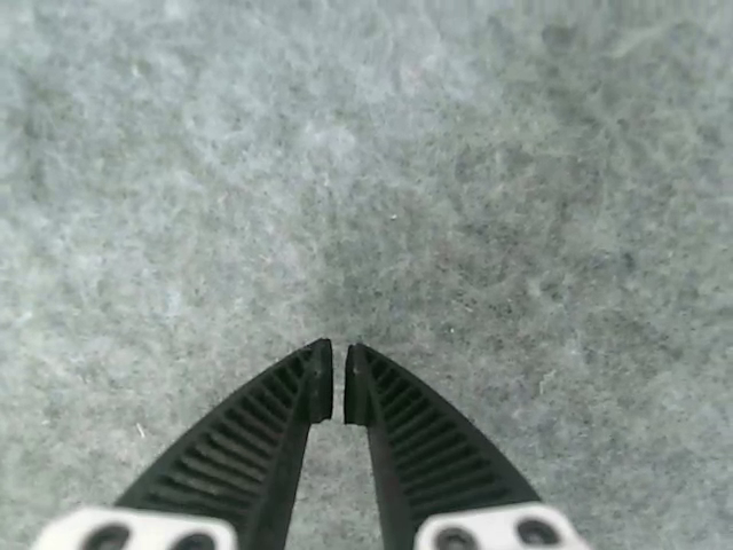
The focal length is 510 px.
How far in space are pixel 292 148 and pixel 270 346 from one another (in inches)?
1.95

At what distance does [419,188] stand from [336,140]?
0.90 inches

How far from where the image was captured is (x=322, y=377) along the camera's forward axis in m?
0.113

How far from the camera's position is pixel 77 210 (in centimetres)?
12.2

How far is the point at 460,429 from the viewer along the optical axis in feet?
0.319

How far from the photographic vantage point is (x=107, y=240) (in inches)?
4.89

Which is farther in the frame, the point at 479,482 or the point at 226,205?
the point at 226,205

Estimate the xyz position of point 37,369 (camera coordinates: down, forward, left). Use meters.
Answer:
(0.024, 0.130, 0.086)

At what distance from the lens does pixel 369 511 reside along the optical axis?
14.2 centimetres

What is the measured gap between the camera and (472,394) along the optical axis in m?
0.136

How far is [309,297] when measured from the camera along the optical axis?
0.129 metres

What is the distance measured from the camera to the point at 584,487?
14.4 cm

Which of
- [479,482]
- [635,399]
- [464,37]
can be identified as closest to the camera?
[479,482]

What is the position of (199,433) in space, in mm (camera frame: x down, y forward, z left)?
(28, 93, 32)

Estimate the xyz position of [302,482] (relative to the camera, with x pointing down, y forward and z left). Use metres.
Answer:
(0.056, 0.139, 0.020)

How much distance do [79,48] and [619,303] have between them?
0.142 m

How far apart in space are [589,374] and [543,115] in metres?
0.067

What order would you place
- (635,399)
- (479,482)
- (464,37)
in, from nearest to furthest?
(479,482) → (464,37) → (635,399)

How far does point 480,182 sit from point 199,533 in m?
0.093

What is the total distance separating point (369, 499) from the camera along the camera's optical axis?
14.1 centimetres

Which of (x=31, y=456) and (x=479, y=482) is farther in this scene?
(x=31, y=456)

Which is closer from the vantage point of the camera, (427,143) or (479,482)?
(479,482)

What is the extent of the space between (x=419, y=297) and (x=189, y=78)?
7.4 centimetres
